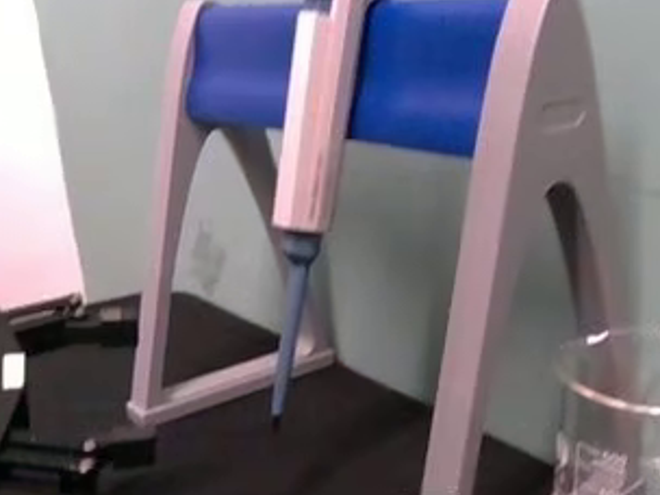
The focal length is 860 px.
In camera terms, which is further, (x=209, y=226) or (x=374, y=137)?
(x=209, y=226)

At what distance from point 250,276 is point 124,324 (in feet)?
1.19

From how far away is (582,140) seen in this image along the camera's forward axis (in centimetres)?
36.7

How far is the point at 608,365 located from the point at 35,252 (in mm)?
850

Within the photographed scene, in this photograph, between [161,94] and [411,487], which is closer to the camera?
[411,487]

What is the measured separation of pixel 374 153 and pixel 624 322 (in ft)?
0.76

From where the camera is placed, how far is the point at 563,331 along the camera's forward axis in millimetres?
486

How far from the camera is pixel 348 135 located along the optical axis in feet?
1.42

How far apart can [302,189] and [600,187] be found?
140 millimetres

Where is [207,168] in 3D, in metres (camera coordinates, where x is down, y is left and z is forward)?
(-0.070, 0.110, 0.797)

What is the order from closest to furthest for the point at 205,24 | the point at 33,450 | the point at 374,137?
the point at 33,450 → the point at 374,137 → the point at 205,24

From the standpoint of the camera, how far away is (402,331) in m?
0.61

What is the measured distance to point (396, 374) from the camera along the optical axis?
2.046 feet

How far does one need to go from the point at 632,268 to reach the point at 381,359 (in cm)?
24.2

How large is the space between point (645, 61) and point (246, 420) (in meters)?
0.34

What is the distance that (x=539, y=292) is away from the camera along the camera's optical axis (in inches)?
19.43

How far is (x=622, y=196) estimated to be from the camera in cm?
43.7

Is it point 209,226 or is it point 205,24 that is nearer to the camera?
point 205,24

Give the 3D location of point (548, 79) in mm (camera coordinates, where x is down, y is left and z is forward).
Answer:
(-67, -88, 346)

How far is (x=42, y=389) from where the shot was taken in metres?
0.66

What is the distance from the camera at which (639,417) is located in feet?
1.07

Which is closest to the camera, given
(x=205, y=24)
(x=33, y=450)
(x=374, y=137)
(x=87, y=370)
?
(x=33, y=450)

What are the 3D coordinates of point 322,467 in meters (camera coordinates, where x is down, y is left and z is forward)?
(0.136, 0.005, 0.519)
